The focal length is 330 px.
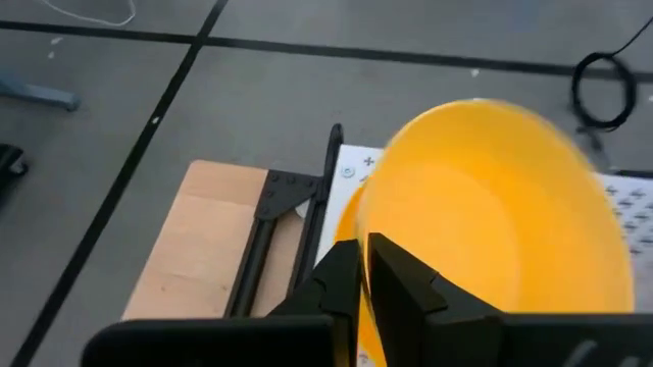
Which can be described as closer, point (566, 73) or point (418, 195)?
point (418, 195)

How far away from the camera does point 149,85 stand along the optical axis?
5.399 ft

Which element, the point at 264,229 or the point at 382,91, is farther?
the point at 382,91

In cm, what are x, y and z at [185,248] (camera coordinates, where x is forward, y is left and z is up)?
(36.1, 15.8, -6.7)

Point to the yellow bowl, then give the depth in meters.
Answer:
(490, 215), 0.154 meters

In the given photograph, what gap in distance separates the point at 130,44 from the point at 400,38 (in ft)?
4.796

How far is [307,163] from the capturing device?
1.370 meters

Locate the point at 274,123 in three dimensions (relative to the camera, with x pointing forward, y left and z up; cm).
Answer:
(147.6, 24.2, 28.2)

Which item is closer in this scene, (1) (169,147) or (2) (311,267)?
(2) (311,267)

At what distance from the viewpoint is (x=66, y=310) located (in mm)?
1185

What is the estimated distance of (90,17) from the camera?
1944mm

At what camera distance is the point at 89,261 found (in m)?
1.261

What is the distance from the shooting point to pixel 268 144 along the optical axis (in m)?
1.431

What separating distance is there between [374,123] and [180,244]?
1.174 meters

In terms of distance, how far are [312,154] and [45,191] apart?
3.860ft

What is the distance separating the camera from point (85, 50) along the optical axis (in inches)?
71.49

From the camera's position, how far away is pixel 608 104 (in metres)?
1.302

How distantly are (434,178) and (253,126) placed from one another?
141.2cm
